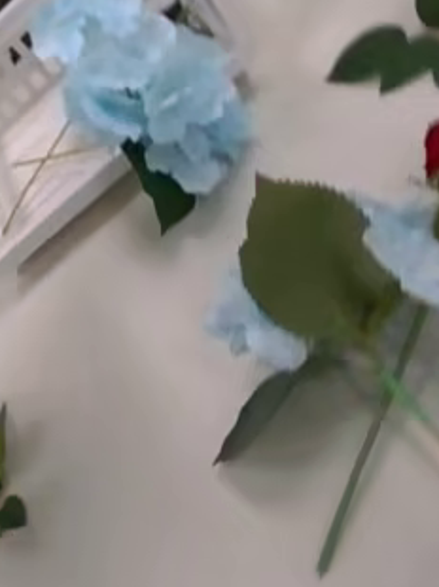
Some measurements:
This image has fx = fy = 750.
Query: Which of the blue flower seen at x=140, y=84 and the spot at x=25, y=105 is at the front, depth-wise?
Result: blue flower seen at x=140, y=84
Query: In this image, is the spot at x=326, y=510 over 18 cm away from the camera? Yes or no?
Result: Yes.
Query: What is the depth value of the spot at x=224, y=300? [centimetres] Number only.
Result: 46.8
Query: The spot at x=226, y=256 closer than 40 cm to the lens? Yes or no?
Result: No.
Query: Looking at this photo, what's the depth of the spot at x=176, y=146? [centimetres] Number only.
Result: 61.7
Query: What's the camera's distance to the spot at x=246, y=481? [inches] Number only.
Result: 19.3
